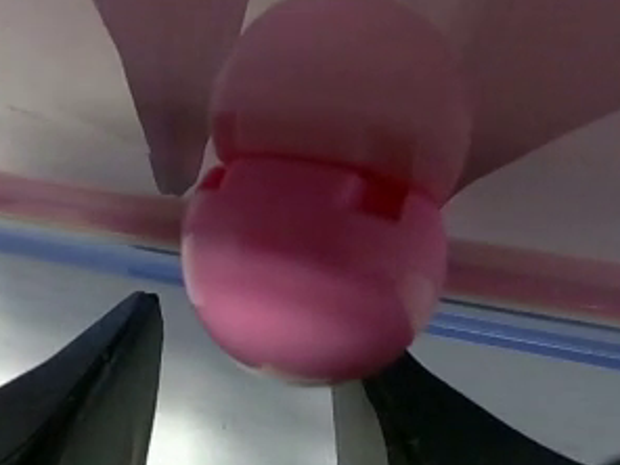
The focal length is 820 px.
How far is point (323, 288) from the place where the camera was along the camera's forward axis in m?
0.095

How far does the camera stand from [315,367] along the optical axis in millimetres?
100

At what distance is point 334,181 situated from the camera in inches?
3.85

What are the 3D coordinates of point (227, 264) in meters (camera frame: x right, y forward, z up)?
(-0.010, 0.098, -0.004)

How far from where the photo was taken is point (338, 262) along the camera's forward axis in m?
0.095

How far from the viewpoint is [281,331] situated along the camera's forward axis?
98mm

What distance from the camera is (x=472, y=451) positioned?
8.1 centimetres

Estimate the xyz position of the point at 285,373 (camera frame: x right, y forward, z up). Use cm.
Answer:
(-0.3, 10.2, -1.8)

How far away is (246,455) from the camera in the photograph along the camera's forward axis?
18.3cm

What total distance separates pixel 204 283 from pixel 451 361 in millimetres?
82

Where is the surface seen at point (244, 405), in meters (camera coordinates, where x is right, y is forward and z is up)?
(-0.015, 0.185, -0.039)

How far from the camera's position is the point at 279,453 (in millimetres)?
180

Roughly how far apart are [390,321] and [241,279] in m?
0.018

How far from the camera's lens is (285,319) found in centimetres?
9.7
